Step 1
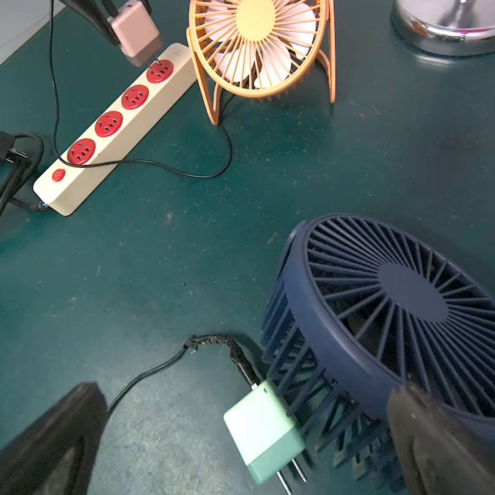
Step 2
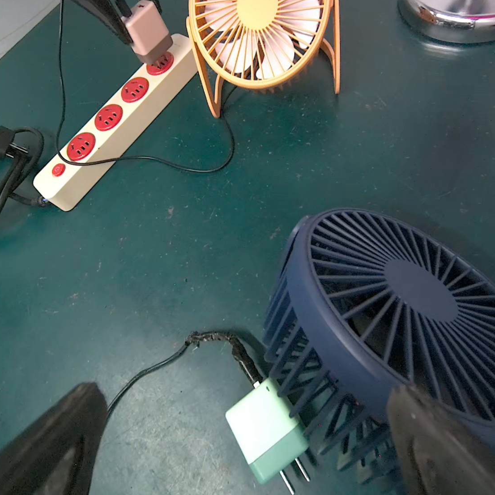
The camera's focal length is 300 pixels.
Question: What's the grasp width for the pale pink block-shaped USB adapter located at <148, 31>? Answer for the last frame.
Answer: Roughly 39 mm.

